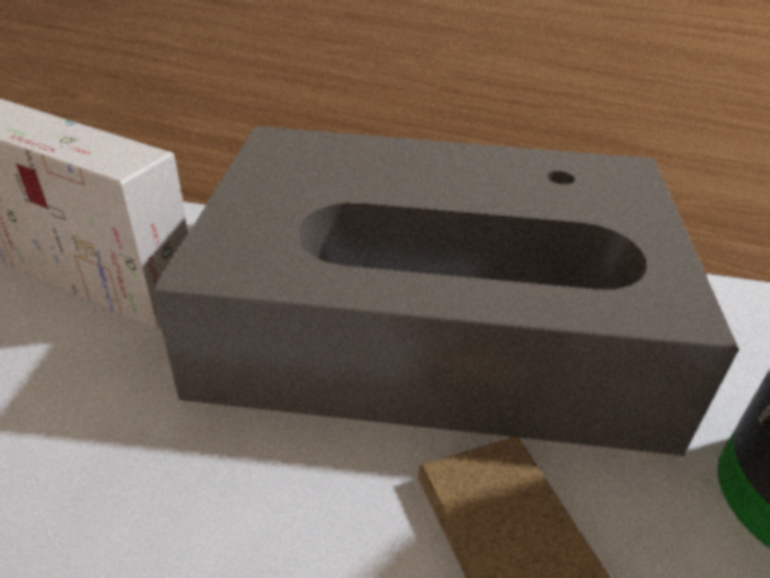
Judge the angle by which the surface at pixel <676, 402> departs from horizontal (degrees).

approximately 90°

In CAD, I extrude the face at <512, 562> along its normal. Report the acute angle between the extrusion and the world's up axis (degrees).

approximately 0°

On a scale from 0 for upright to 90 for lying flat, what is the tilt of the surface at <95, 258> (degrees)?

approximately 0°

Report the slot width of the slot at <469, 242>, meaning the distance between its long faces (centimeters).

approximately 4.0 cm

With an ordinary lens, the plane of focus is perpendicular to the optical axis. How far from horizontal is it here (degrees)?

approximately 51°

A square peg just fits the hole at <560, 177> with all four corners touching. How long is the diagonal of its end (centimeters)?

approximately 1.2 cm

